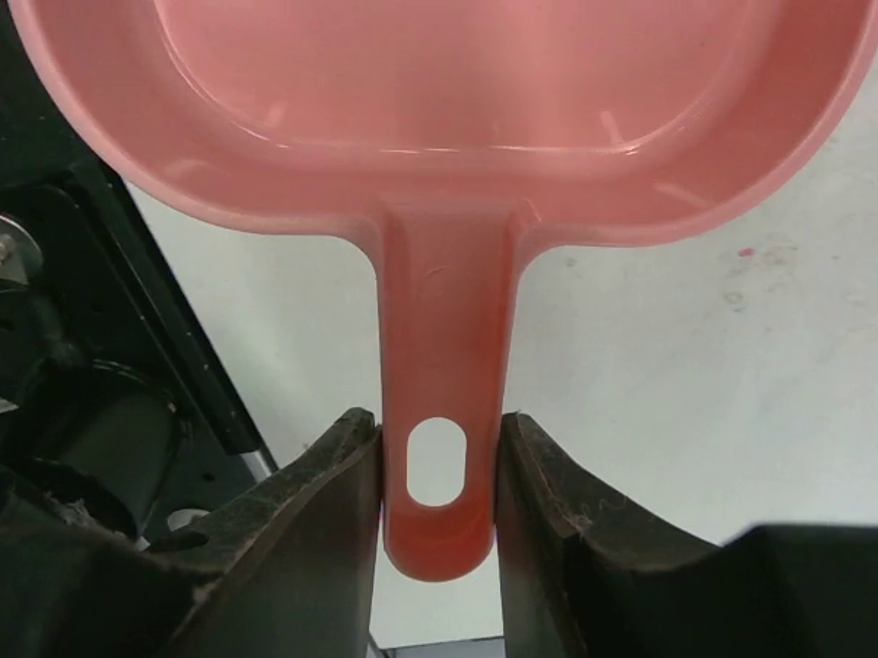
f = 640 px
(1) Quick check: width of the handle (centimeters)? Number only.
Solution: 2.4
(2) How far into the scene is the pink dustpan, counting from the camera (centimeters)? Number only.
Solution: 13.4
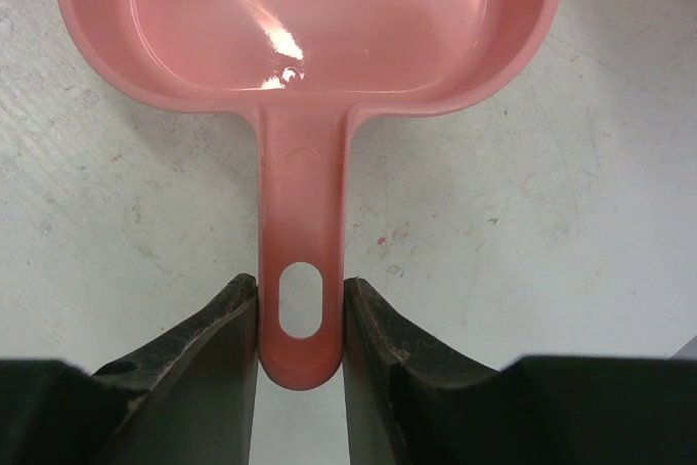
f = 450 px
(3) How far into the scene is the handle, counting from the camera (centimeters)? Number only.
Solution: 12.3
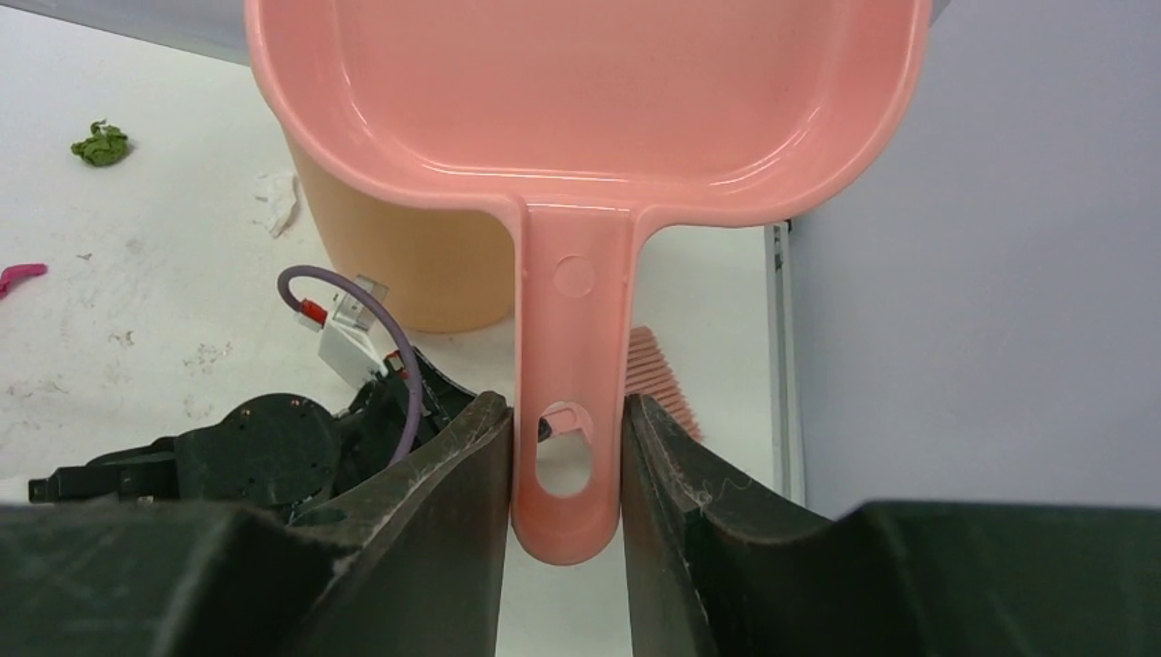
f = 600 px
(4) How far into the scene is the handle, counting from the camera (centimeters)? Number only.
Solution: 12.6
